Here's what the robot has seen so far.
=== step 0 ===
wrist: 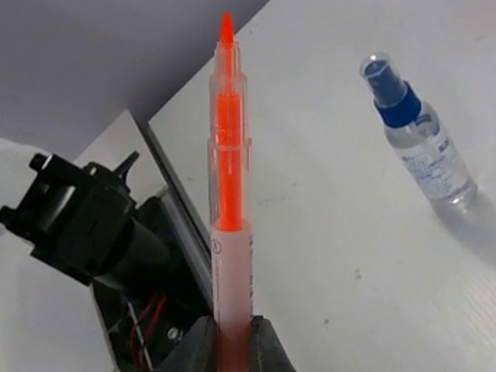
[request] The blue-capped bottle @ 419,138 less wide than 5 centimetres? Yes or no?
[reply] yes
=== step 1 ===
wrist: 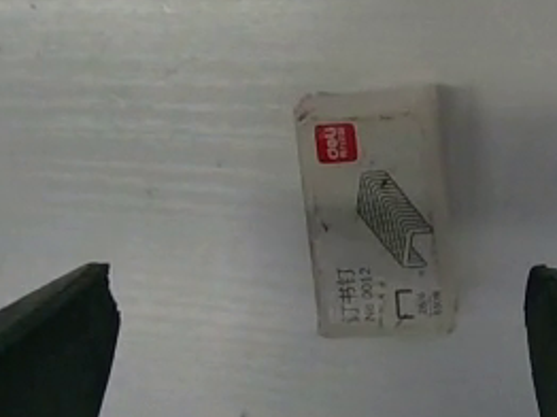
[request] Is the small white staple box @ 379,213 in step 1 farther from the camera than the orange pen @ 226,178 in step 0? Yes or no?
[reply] yes
